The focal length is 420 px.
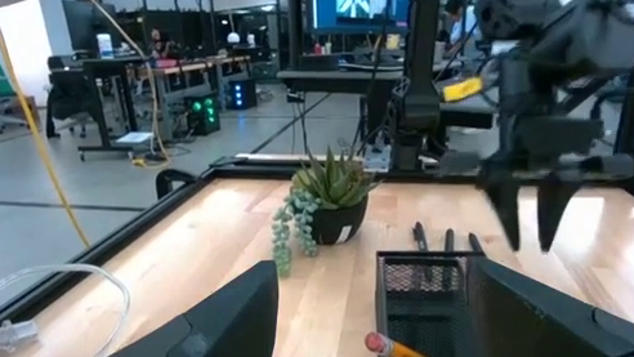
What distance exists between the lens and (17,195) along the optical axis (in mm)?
3392

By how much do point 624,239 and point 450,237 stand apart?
21.8 centimetres

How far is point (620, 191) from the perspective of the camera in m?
0.658

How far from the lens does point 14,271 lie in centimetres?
224.0

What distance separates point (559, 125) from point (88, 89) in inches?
174.73

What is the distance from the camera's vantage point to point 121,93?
4.377 metres

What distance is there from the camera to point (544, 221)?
16.21 inches

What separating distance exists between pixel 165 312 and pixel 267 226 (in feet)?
0.688

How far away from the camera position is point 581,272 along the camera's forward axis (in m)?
0.440

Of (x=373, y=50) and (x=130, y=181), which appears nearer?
(x=373, y=50)

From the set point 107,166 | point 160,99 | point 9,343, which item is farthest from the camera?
point 160,99

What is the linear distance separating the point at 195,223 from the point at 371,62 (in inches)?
37.22

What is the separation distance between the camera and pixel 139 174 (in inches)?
149.08

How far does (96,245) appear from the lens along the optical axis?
20.37 inches

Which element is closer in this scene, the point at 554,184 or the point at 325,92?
the point at 554,184

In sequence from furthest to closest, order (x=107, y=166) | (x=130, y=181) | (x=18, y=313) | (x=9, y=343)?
1. (x=107, y=166)
2. (x=130, y=181)
3. (x=18, y=313)
4. (x=9, y=343)

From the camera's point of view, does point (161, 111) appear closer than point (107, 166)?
No

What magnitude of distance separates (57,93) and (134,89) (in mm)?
759

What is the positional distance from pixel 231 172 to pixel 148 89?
4.303 m

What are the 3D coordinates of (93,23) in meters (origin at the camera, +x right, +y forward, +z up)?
(-2.004, 3.848, 1.385)

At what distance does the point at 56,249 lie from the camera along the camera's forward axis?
2450 mm

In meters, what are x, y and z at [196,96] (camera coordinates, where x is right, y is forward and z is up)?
(-1.403, 4.964, 0.958)

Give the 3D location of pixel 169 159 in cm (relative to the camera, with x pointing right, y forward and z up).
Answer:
(-144.7, 415.7, 18.6)
